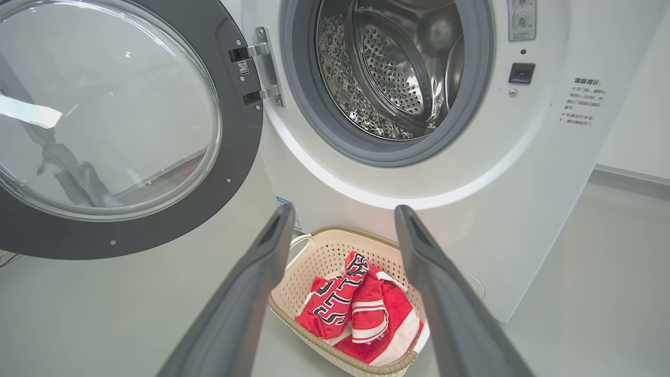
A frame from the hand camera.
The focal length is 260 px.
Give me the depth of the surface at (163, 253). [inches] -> The surface at (163, 253) sits about 29.4 inches away.
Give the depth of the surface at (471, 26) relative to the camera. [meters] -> 0.263 meters, roughly.
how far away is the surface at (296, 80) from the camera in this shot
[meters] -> The surface at (296, 80) sits about 0.438 meters away.
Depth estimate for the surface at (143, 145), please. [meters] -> It's roughly 0.350 meters from the lens.
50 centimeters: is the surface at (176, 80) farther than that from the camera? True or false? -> False
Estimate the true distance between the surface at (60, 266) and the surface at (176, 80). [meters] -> It's about 0.823 meters.
